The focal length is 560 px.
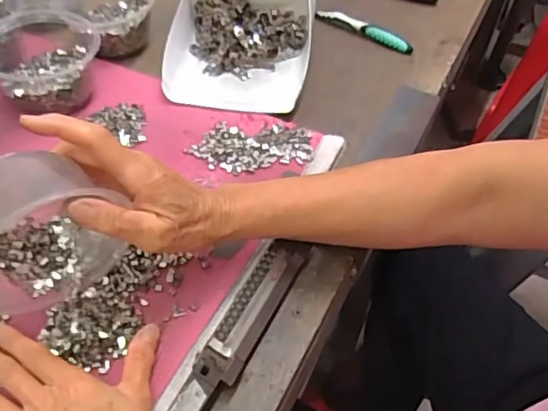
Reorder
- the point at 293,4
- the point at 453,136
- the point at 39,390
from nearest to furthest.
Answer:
the point at 39,390 → the point at 293,4 → the point at 453,136

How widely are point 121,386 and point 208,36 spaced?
1.409 feet

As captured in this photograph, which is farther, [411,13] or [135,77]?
[411,13]

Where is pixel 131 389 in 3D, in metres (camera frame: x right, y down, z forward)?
(-0.099, 0.127, 0.372)

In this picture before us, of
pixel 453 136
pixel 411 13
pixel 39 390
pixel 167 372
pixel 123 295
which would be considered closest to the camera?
pixel 39 390

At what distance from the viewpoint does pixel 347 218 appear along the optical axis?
437 mm

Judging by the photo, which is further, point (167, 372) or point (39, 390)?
point (167, 372)

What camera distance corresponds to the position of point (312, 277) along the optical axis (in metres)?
0.48

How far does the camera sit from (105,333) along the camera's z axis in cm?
41.4

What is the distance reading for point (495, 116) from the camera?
1464mm

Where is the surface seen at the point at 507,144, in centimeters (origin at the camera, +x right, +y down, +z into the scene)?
(17.7, -4.5, 43.1)

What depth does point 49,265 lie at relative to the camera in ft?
1.32

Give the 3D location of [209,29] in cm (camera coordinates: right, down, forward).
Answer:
(-7.3, -19.7, 66.7)

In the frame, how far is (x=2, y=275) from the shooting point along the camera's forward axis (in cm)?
38.4

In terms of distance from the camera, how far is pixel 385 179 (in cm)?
43.5

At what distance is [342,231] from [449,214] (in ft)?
0.28

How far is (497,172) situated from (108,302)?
1.030 ft

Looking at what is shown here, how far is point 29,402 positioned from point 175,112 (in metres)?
0.33

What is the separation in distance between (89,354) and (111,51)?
14.96 inches

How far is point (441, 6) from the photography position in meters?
0.77

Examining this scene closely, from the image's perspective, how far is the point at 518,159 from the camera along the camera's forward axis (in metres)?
0.41

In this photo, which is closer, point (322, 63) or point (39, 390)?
point (39, 390)

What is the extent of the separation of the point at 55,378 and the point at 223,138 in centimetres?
28.6
